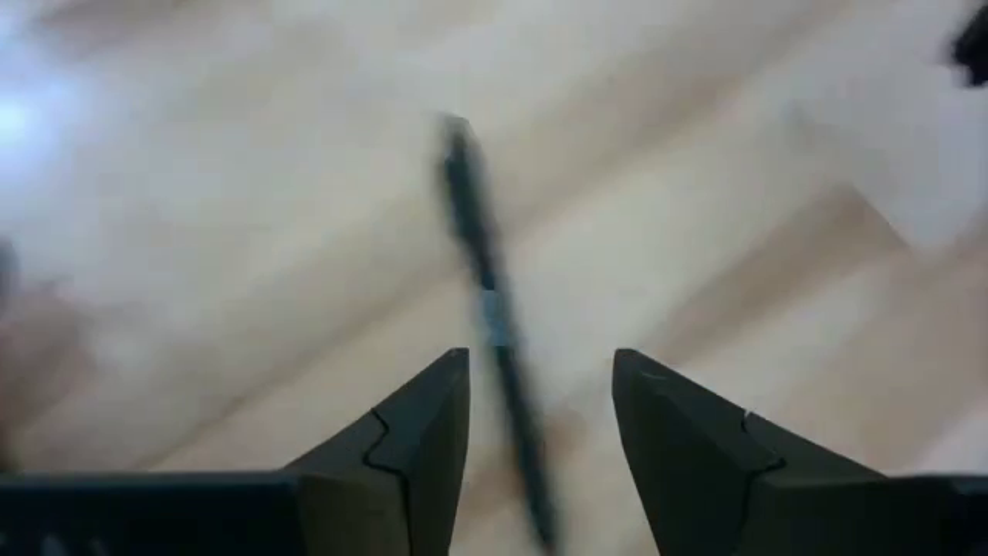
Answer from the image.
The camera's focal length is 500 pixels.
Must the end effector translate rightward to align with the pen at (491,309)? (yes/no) no
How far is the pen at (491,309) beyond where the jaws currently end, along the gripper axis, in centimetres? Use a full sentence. Projected onto the approach axis, the distance from the fingertips to the pen at (491,309) comes to 5.4 cm.
